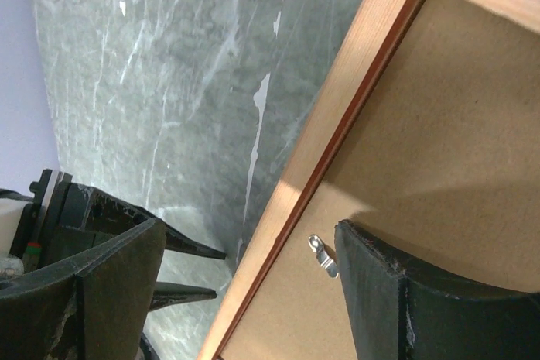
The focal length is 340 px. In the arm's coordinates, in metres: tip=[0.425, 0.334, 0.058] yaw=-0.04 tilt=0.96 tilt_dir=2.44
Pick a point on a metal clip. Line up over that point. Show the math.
Metal clip: at (326, 262)
Where the gripper would land: (288, 211)
Offset right in the image ≈ 0.019 m
Offset up in the image ≈ -0.023 m
Image right, in the arm's axes = (cos(yaw), sin(yaw)) = (cos(-0.04), sin(-0.04)) = (0.999, -0.040)
Image up, in the arm's axes = (-sin(yaw), cos(yaw)) = (0.040, 0.999)
Move = offset right × image right + offset up × image up = 0.019 × (0.999, -0.040) + (-0.023) × (0.040, 0.999) = (0.018, -0.024) m
Target = tip + move = (0.425, 0.334) + (0.018, -0.024) = (0.443, 0.310) m
Length of the move = √(0.018² + (-0.024)²) = 0.030 m
Lined up already (within 0.02 m)? 0.030 ≥ 0.02, so no
